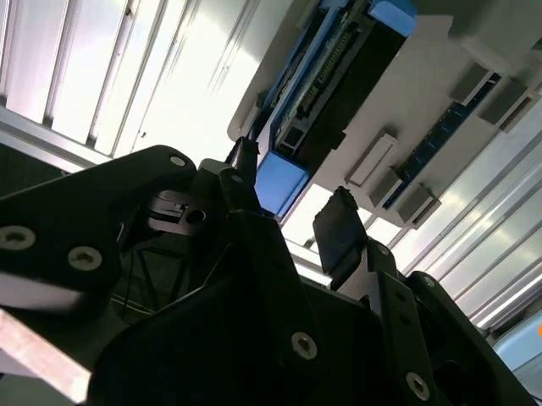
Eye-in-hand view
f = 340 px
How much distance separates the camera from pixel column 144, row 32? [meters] By my estimate, pixel column 144, row 32 is 0.265 m from the camera.
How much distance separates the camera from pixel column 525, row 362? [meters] By my estimate, pixel column 525, row 362 is 0.410 m from the camera.
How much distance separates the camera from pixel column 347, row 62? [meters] By my estimate, pixel column 347, row 62 is 0.129 m from the camera.
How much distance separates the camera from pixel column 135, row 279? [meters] By my estimate, pixel column 135, row 279 is 1.380 m from the camera.
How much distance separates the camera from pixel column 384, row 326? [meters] By my estimate, pixel column 384, row 326 is 0.080 m from the camera.
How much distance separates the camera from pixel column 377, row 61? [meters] By my estimate, pixel column 377, row 61 is 0.129 m from the camera.
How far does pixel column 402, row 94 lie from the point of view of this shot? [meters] The distance between the camera and pixel column 402, row 94 comes out to 0.278 m.
